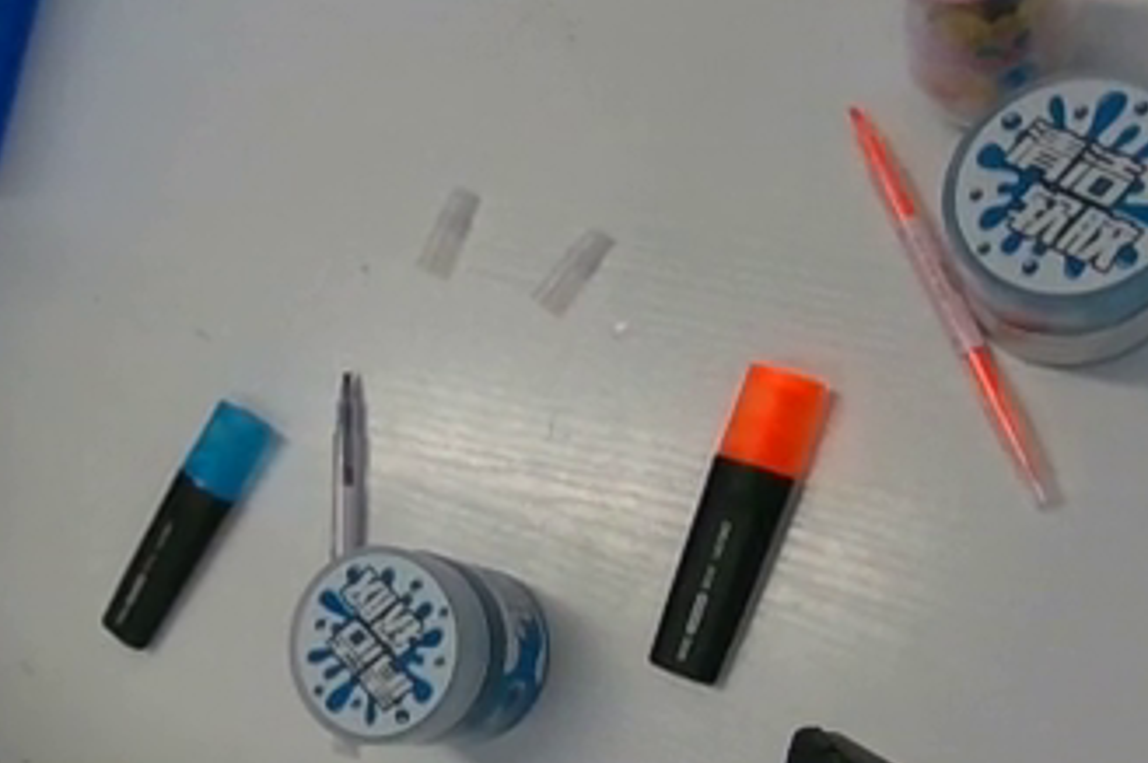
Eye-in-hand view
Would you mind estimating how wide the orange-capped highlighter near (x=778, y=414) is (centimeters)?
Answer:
2.8 centimeters.
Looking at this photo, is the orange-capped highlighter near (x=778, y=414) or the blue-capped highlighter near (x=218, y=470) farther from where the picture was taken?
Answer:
The blue-capped highlighter.
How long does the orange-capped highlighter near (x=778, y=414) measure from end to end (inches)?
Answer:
4.1 inches.
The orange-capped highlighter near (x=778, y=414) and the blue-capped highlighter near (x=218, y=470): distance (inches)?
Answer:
8.5 inches.
